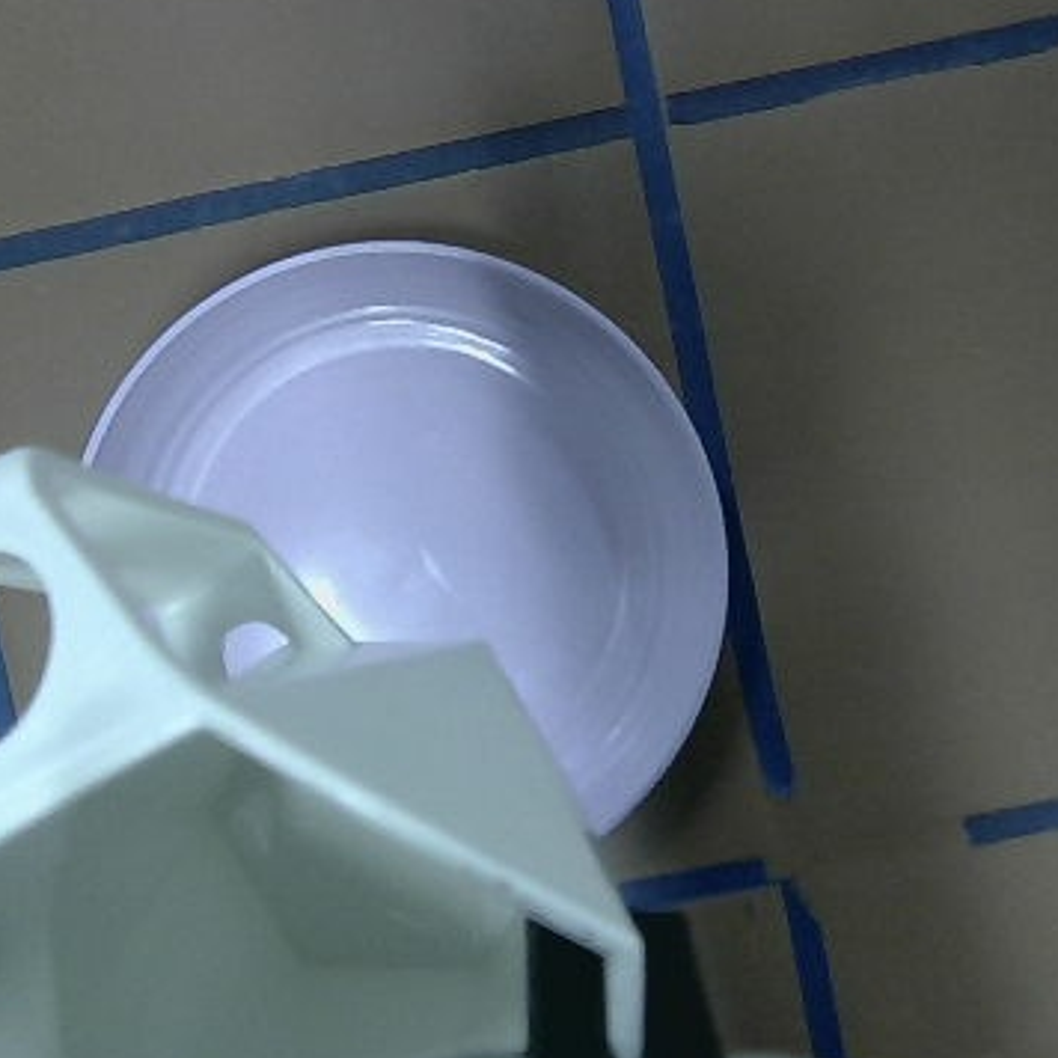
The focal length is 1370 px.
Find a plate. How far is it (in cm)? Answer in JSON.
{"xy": [435, 432], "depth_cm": 42.8}
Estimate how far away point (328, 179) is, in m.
0.426
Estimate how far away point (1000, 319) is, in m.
0.425
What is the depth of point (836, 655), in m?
0.434
